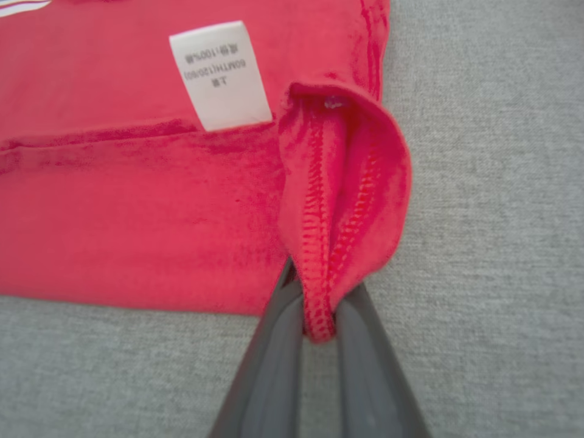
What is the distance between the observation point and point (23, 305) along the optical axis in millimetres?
115

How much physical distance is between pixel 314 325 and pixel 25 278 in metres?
0.12

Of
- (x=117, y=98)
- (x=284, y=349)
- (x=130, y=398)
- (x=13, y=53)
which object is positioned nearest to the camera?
(x=284, y=349)

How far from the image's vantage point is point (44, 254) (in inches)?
4.72

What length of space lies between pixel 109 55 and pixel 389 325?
21.0 cm

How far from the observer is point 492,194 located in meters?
0.10

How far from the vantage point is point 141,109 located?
0.478ft

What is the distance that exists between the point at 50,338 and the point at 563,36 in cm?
26.0

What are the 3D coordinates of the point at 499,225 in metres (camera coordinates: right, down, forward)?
(0.070, 0.002, 0.097)

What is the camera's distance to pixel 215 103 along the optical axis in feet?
0.36

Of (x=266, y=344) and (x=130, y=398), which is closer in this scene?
(x=266, y=344)

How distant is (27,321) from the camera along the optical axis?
11.2 centimetres

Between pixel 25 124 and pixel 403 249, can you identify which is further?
pixel 25 124

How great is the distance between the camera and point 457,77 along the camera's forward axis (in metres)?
0.13

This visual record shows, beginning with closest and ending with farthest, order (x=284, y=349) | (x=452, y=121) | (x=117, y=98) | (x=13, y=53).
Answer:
(x=284, y=349), (x=452, y=121), (x=117, y=98), (x=13, y=53)

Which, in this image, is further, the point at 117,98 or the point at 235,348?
the point at 117,98

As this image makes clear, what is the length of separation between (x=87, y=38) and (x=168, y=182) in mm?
150

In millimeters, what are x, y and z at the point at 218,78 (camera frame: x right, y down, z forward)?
(-25, -48, 103)

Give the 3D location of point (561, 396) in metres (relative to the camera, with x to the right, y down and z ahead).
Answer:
(0.073, 0.049, 0.075)

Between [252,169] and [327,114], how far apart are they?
0.04 meters

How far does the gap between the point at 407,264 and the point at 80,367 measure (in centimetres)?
11.5

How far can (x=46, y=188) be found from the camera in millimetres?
134

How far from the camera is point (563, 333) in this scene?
0.08 m
